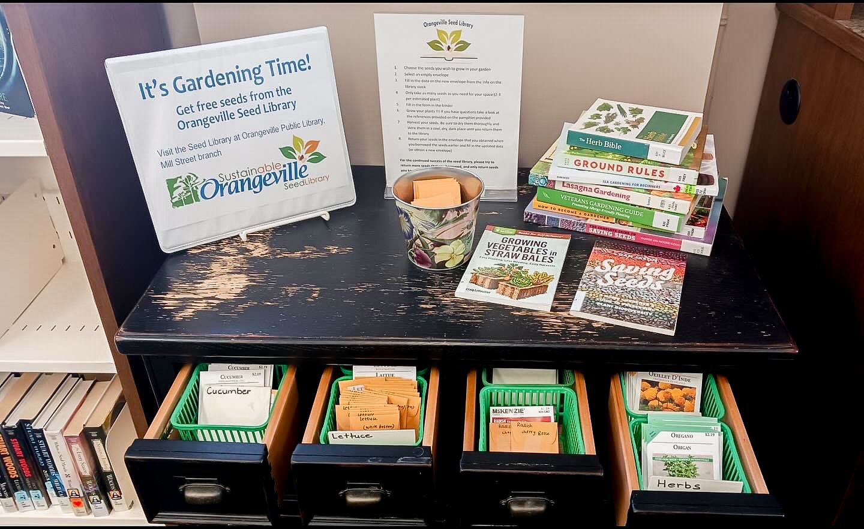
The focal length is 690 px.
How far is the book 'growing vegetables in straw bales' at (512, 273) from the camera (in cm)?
108.1
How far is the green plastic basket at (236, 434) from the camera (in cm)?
104.2
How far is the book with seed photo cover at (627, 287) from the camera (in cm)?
104.0
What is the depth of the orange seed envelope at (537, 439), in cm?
98.9
